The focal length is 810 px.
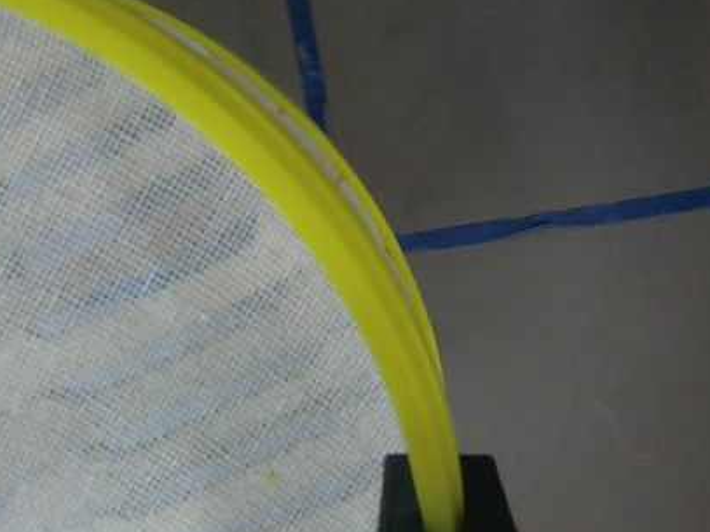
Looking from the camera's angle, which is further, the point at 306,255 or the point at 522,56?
the point at 522,56

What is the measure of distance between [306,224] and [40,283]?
0.210 ft

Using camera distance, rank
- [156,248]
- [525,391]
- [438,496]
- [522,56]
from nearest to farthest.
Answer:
1. [438,496]
2. [156,248]
3. [522,56]
4. [525,391]

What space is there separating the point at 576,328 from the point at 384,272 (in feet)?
0.883

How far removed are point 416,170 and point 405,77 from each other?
41 millimetres

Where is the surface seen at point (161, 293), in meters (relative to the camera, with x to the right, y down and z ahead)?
(-0.036, 0.005, 0.154)

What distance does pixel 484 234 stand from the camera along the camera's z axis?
0.362 metres

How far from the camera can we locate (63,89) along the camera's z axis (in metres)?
0.141

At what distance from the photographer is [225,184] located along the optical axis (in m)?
0.147

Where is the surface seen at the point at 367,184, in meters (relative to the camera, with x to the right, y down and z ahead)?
(0.005, -0.036, 0.358)

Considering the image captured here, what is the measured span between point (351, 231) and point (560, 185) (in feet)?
0.835

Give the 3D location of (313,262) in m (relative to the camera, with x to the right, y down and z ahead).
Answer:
(-0.008, -0.001, 0.151)

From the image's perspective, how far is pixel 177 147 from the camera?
14.4cm

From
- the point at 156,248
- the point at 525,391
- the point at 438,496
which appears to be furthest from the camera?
the point at 525,391

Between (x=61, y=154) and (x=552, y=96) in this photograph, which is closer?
(x=61, y=154)

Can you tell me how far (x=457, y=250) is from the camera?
0.364 metres

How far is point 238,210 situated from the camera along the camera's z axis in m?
0.149

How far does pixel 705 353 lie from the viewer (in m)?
0.373

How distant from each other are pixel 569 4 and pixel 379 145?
0.331ft

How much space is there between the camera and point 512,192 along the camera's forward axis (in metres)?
0.357

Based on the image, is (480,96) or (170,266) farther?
(480,96)

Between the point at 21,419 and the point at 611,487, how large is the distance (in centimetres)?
30.3

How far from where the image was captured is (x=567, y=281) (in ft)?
1.201
